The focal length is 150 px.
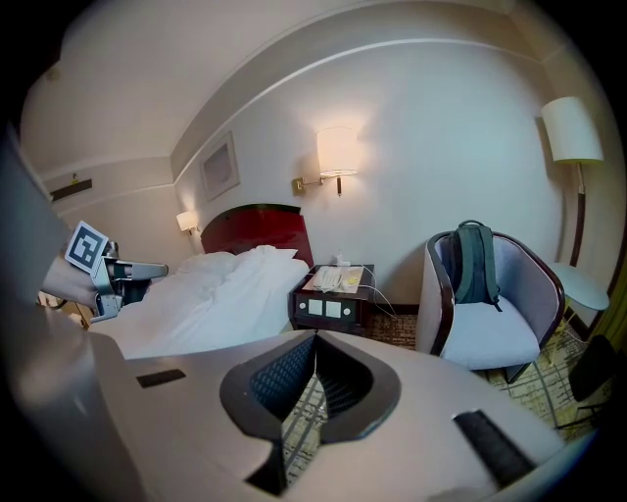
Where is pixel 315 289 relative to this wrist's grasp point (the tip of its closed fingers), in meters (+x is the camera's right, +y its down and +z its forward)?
(0.024, 0.160, 0.805)

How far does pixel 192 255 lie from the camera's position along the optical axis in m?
2.568

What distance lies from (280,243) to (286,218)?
0.864 ft

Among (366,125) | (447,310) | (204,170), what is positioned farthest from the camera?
(204,170)

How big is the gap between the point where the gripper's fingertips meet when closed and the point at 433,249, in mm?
898

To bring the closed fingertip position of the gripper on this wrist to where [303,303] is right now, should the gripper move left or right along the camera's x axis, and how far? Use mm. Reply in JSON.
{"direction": "left", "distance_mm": 56}

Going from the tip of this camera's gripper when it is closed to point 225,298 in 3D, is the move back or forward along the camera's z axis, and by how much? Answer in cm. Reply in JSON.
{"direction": "forward", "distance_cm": 62.8}

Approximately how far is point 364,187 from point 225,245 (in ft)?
6.005

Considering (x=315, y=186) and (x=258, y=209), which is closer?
(x=315, y=186)

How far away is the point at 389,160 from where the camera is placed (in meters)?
0.812

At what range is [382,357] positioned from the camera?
6.4cm

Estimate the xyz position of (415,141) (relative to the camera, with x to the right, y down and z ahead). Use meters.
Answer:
(0.655, -0.727, 0.693)

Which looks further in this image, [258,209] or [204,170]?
[204,170]

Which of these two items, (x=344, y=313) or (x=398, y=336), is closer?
(x=344, y=313)

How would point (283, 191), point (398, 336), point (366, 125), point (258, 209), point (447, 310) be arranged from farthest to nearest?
1. point (258, 209)
2. point (283, 191)
3. point (398, 336)
4. point (366, 125)
5. point (447, 310)

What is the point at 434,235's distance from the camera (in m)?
0.814

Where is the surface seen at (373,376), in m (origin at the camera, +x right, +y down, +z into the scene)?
(0.025, 0.051, 0.049)

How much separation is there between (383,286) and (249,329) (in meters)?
1.033

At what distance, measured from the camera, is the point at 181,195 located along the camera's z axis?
206.9 cm

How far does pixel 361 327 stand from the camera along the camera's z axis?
742mm

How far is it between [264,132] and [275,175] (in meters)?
0.430

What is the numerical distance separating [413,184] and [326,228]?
0.709 meters

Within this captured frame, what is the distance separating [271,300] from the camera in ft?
2.820

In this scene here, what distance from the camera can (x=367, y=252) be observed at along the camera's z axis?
1107 mm

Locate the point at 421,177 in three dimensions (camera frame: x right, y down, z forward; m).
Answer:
(0.701, -0.502, 0.766)

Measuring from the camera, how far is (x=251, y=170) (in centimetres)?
126.9

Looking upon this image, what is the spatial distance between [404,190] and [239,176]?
59.83 inches
